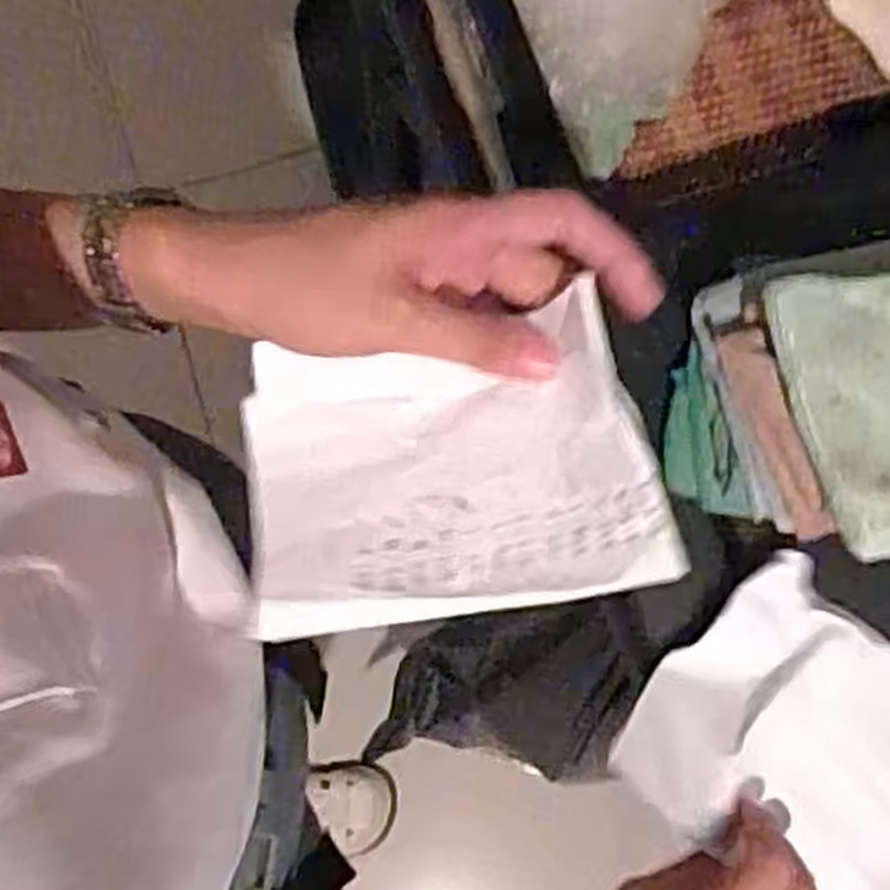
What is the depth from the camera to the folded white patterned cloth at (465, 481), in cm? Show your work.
Opposite edges: (251, 514), (646, 435)
Real size across the line of sight: about 14.4 cm
Size in the image = sqrt((646 - 251)^2 + (514 - 435)^2) = 403 px
Focal length: about 1070 px
Distance = focal length * real size / size in the image = 1070 * 14.4 / 403 = 38.2 cm
